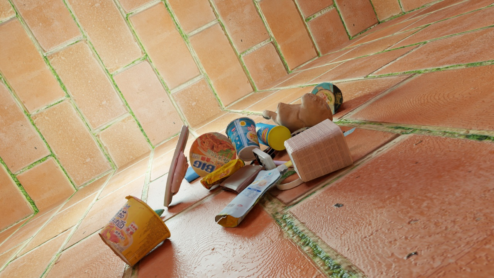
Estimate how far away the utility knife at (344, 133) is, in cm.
82.9
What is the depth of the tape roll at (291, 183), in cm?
80.6
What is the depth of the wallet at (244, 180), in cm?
94.7
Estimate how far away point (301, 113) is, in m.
1.01
